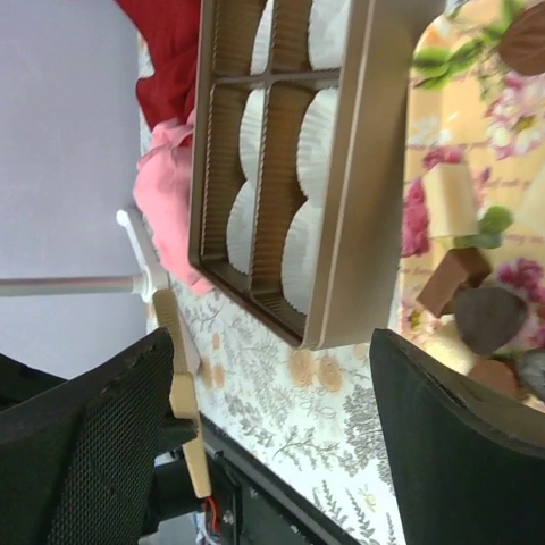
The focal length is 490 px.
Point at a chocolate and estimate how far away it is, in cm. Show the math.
Pixel: (489, 307)
Edge pixels: (457, 324), (525, 316)
Apparent span = sqrt((525 - 457)**2 + (324 - 316)**2) = 68 px
Physical span ~ 3.2 cm
Depth = focal length * physical span / apparent span = 490 * 3.2 / 68 = 23.1 cm
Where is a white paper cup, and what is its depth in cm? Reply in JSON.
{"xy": [316, 136], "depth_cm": 34.7}
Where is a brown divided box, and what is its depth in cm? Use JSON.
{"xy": [353, 288], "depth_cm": 28.9}
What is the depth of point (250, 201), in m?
0.431
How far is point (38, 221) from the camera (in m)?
0.751
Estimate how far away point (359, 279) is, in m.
0.288
